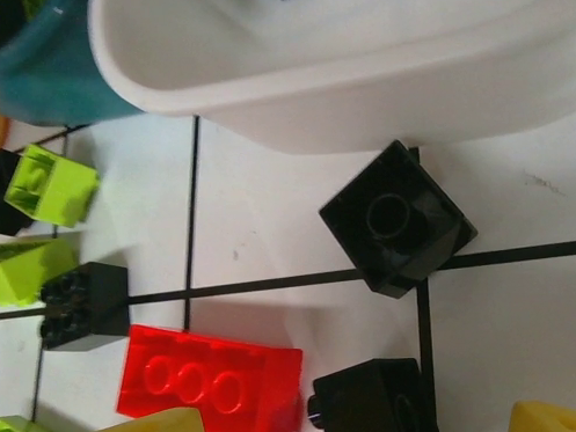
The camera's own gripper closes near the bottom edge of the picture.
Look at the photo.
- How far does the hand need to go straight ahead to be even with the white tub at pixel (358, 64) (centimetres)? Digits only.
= 3
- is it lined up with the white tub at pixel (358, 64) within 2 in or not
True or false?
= False.
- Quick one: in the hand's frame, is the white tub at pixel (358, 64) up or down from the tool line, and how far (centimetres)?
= 7 up
